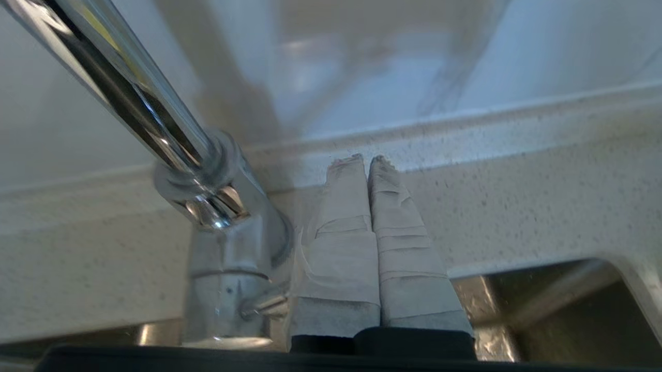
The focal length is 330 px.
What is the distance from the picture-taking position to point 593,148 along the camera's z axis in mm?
271

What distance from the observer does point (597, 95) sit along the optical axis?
259mm

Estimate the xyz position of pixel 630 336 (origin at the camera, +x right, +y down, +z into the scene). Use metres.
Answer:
(0.211, 0.106, 0.234)

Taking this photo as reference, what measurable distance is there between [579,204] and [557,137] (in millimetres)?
59

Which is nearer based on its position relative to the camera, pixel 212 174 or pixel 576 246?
pixel 212 174

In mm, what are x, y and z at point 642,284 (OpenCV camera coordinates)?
(206, 65, 219)

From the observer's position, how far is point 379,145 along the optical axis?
269mm

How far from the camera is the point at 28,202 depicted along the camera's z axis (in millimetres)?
272

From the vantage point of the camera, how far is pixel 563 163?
268mm

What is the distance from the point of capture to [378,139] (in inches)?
10.46

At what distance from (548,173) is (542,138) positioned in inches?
1.19

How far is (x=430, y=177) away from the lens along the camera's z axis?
280 millimetres

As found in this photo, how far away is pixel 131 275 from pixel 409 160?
0.236 m

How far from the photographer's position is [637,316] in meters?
0.225

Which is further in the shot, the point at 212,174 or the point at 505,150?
the point at 505,150

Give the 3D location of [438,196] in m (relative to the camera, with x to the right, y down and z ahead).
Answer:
(0.086, 0.008, 0.270)

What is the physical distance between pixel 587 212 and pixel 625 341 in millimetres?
97

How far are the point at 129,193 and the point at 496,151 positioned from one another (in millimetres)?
306

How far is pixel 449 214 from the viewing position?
0.855ft

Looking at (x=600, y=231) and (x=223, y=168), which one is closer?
(x=223, y=168)

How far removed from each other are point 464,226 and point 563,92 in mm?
129
